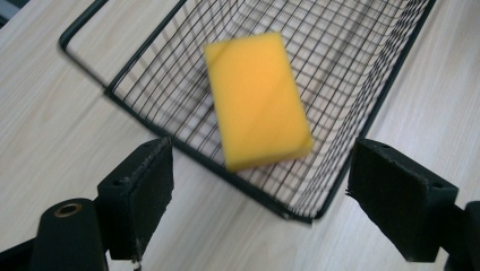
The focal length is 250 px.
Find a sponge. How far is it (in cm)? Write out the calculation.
Location: (258, 102)
Opposite edges: (245, 36), (271, 163)
Size in the image = sqrt((271 - 245)^2 + (163 - 36)^2) = 130 px
Real size: about 10.9 cm
Depth = focal length * real size / size in the image = 250 * 10.9 / 130 = 21.0 cm
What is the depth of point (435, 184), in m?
0.063
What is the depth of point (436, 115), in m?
0.223
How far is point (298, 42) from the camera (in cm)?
24.6
